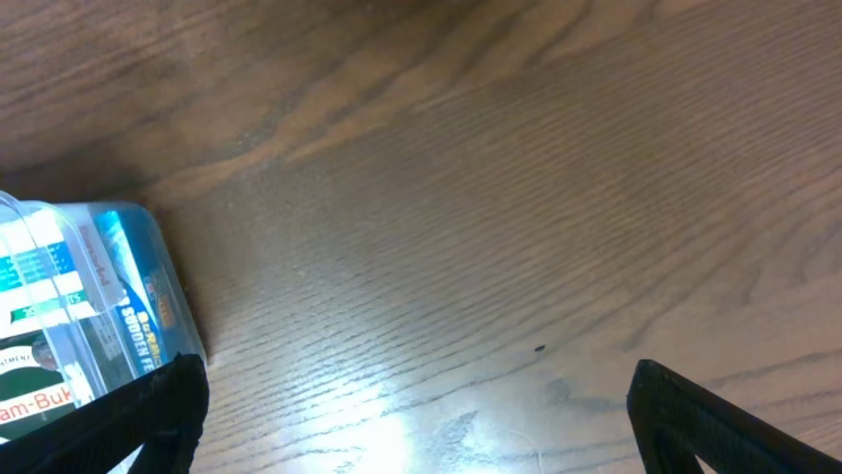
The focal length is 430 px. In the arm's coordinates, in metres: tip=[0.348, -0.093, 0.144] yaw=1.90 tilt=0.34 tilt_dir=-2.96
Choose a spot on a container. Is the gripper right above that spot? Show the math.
Container: pixel (98, 324)
Spot straight below the gripper: (404, 269)
Gap right in the picture ≈ -0.142 m
Gap up in the picture ≈ -0.017 m
Picture right, in the arm's axes = (cos(yaw), sin(yaw)) = (cos(1.90), sin(1.90)) = (-0.323, 0.946)
Picture up, in the arm's axes = (-sin(yaw), cos(yaw)) = (-0.946, -0.323)
Move = gap right × picture right + gap up × picture up = -0.142 × (-0.323, 0.946) + (-0.017) × (-0.946, -0.323) = (0.062, -0.129) m
Target = tip + move = (0.348, -0.093) + (0.062, -0.129) = (0.410, -0.222) m
Distance to move = √(0.062² + (-0.129)²) = 0.143 m
Lined up (within 0.02 m)? 0.143 ≥ 0.02, so no
